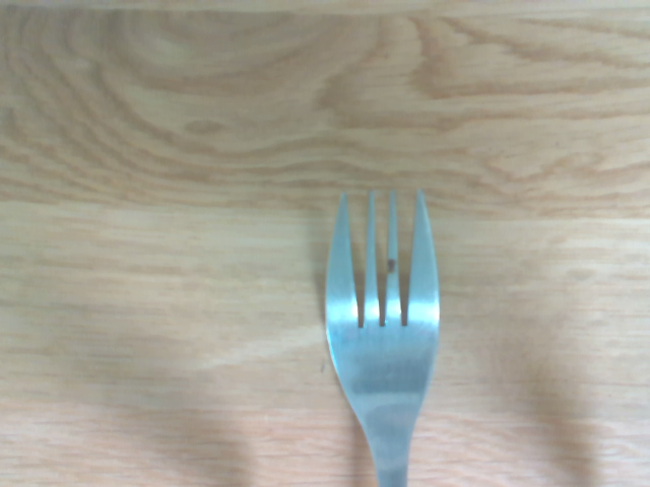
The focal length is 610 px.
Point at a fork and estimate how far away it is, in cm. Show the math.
Position in the image: (384, 335)
Edges: (327, 338), (438, 338)
Apparent size = 438 - 327 = 111 px
Actual size ≈ 3.0 cm
Distance from the camera = focal length * actual size / apparent size = 610 * 3.0 / 111 = 16.5 cm
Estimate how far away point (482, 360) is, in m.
0.167
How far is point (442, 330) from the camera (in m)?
0.168
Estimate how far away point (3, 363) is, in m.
0.169
